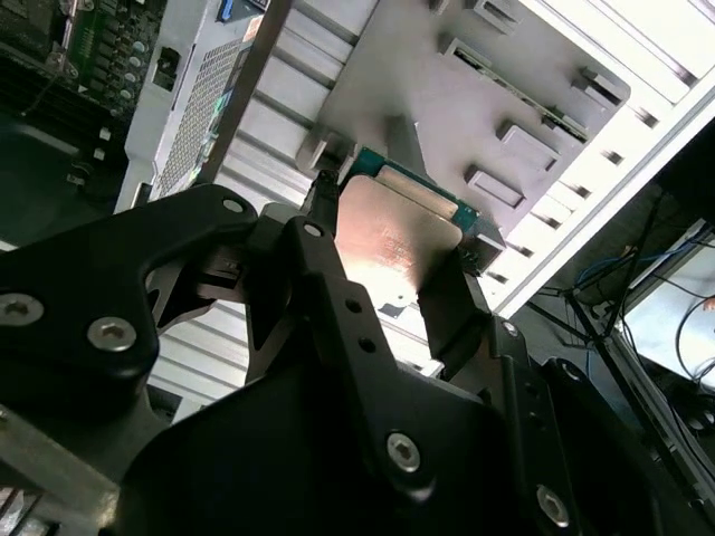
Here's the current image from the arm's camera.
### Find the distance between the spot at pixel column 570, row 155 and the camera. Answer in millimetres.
395 millimetres from the camera.

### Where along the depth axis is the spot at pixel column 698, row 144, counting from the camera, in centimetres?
I'd say 114.4 centimetres.

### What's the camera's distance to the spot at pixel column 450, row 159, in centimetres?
40.1 centimetres, roughly.

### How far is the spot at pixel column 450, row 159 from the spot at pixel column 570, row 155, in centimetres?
It's about 10.6 centimetres.

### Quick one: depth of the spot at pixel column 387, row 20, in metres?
0.343 metres, roughly.

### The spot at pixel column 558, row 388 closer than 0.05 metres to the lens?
No.

